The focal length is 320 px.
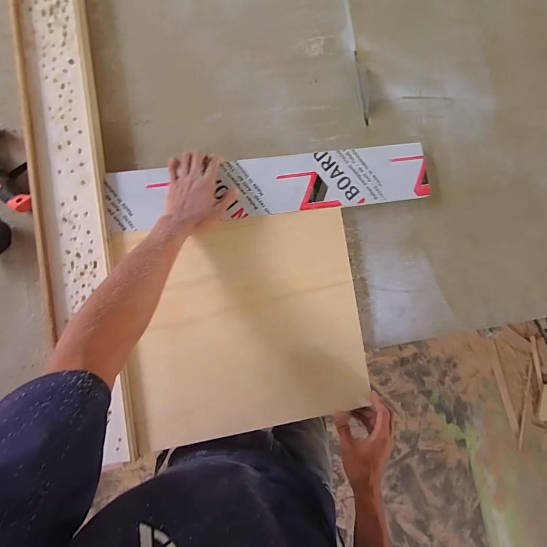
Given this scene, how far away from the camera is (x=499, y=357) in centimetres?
142.3

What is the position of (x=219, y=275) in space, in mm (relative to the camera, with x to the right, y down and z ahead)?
(-94, 4, 559)

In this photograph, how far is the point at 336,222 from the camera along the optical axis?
1.980 feet

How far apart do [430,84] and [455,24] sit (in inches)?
4.80

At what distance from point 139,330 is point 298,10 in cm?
67.4

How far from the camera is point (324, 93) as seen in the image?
637 millimetres

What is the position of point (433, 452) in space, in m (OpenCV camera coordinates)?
(0.684, 0.768, 1.371)

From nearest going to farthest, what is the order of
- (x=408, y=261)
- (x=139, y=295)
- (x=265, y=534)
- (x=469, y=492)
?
(x=265, y=534) → (x=139, y=295) → (x=408, y=261) → (x=469, y=492)

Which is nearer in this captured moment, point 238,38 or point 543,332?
point 238,38

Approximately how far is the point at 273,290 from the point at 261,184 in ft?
0.65

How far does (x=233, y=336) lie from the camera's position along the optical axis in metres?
0.57

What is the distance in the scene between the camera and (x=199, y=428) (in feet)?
1.78

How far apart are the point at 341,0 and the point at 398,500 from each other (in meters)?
1.69

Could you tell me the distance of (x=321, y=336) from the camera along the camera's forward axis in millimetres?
579

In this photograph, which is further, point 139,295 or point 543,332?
point 543,332

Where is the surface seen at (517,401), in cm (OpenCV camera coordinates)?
(107.9, 56.3, 141.4)

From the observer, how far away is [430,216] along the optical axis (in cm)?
64.2

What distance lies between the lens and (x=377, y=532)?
1.501 feet

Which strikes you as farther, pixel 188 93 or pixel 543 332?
pixel 543 332

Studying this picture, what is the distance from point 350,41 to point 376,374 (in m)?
1.20

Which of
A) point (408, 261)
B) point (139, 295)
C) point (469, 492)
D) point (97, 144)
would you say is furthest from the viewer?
point (469, 492)

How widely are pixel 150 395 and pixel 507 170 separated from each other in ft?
2.75

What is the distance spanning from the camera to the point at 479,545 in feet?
4.35
